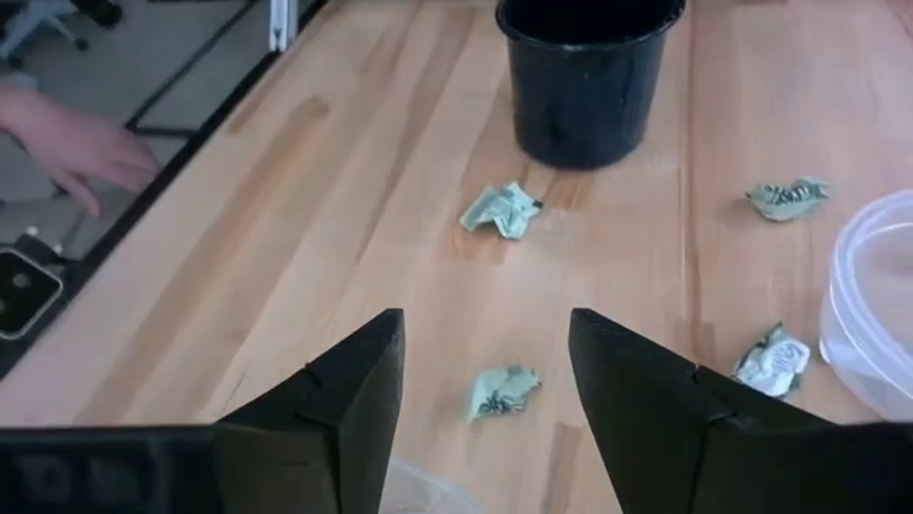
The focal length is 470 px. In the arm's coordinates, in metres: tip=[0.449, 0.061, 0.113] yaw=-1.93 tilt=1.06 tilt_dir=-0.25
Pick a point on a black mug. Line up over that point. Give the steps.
Black mug: at (585, 72)
Going straight down, the gripper lands at: (534, 473)
Gap right in the image ≈ 0.051 m
Gap up in the image ≈ 0.173 m
Image right, in the arm's axes = (cos(yaw), sin(yaw)) = (cos(-1.93), sin(-1.93)) = (-0.352, -0.936)
Image up, in the arm's axes = (-sin(yaw), cos(yaw)) = (0.936, -0.352)
Move = gap right × image right + gap up × image up = 0.051 × (-0.352, -0.936) + 0.173 × (0.936, -0.352) = (0.144, -0.109) m
Target = tip + move = (0.449, 0.061) + (0.144, -0.109) = (0.593, -0.048) m
Length of the move = √(0.144² + (-0.109)²) = 0.181 m
Lined up before the move (within 0.02 m)? 0.181 ≥ 0.02, so no
